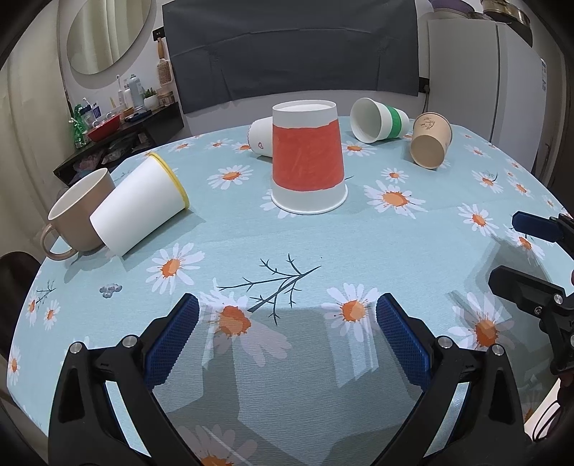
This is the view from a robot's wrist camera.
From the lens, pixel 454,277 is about 5.1 inches away.
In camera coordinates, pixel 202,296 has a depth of 5.6 inches.
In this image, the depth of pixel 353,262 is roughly 6.0 inches.
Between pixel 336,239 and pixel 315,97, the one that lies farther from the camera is pixel 315,97.
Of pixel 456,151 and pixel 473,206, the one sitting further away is pixel 456,151.
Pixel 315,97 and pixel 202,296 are 38.5 inches apart.
